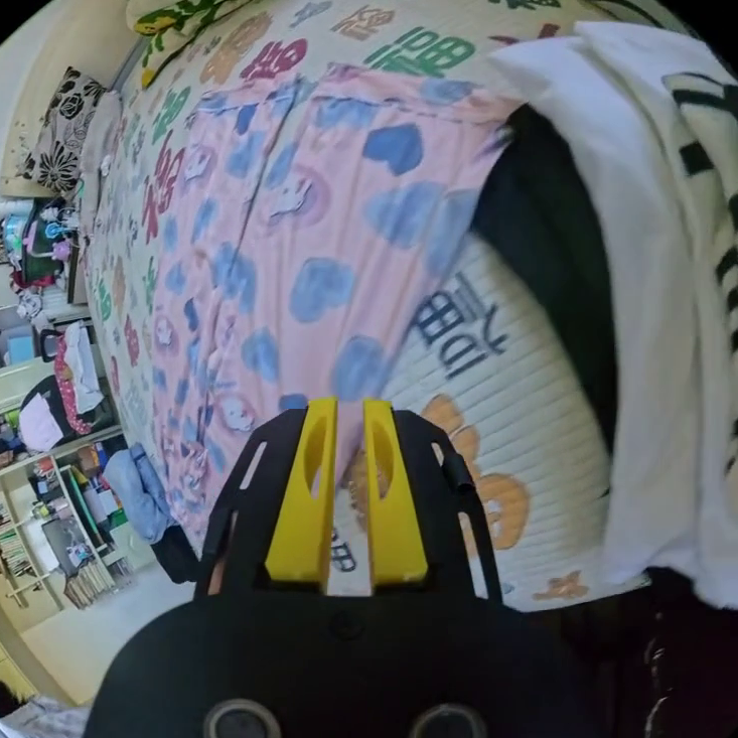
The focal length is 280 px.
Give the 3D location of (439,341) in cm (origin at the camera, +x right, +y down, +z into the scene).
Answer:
(5.2, -2.1, 20.7)

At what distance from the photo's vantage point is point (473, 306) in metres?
0.19

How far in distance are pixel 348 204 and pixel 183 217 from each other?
0.940 ft

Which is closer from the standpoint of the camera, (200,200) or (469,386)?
(469,386)

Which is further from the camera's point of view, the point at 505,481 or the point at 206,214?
the point at 206,214

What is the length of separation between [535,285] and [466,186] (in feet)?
0.27

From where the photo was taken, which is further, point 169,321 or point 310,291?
point 169,321

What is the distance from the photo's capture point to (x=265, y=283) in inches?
10.76

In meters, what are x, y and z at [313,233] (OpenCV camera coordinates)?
(-0.047, -0.121, 0.236)

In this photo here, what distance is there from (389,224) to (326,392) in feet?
0.51

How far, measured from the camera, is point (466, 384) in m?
0.20

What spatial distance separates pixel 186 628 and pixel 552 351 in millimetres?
218

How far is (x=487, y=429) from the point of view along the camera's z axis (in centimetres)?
20.1

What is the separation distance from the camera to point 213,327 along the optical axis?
332 mm

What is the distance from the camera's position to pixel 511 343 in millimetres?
182

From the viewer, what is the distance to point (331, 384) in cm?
26.3

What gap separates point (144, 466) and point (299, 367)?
0.70 metres

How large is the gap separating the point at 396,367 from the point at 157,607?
2.94 m

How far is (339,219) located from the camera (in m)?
0.22

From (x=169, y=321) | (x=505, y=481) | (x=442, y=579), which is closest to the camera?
(x=442, y=579)

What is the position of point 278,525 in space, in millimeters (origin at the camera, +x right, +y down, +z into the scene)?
(-23, 39, 63)

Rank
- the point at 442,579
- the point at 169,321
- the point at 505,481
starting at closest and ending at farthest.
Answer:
the point at 442,579, the point at 505,481, the point at 169,321

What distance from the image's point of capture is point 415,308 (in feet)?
0.69
